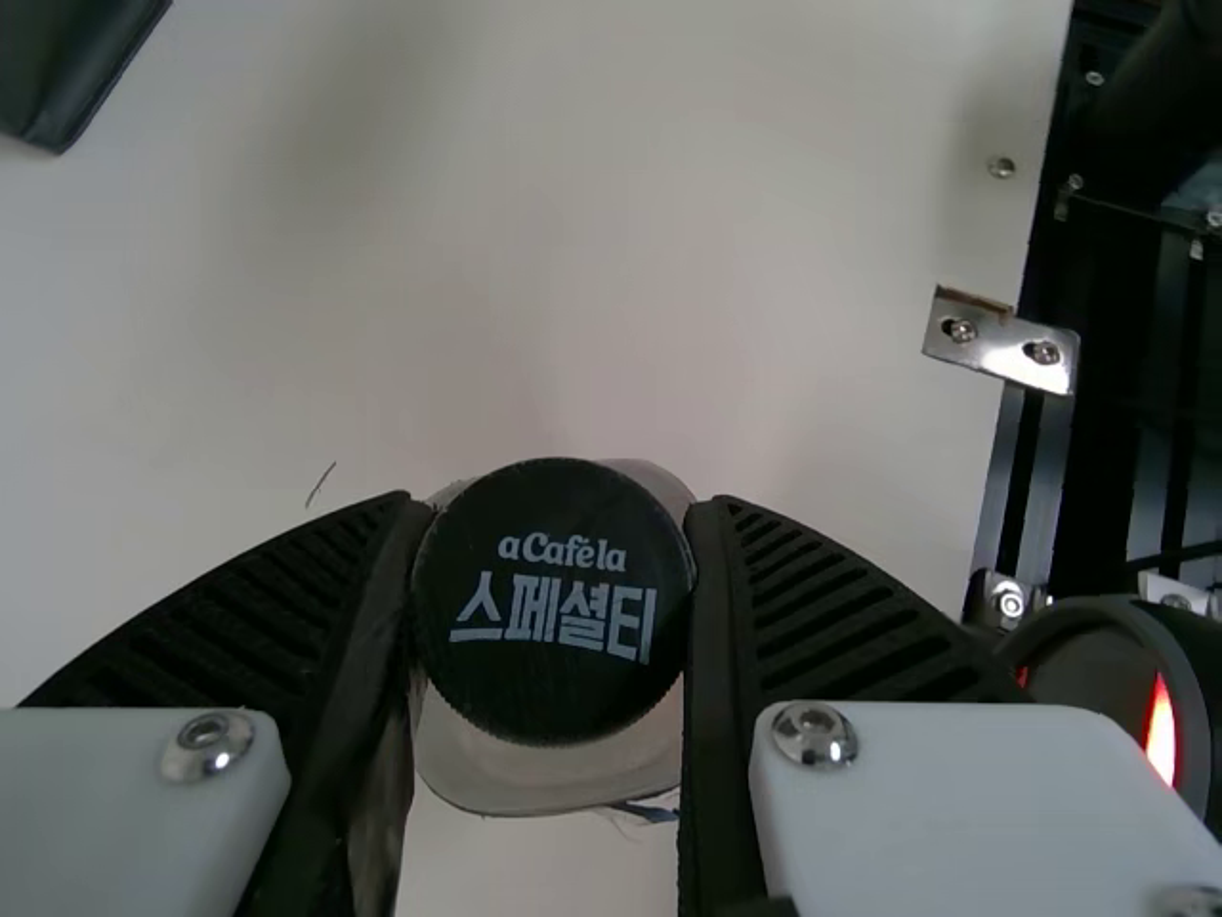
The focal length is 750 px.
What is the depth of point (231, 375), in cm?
34.3
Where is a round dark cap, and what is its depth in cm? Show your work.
Position in the image: (554, 574)
Edge pixels: (552, 459), (552, 744)
Apparent size = 744 - 459 = 285 px
Physical size ≈ 3.9 cm
Distance = focal length × physical size / apparent size = 750 × 3.9 / 285 = 10.3 cm
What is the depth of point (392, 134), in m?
0.38
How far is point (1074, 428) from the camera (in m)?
0.34
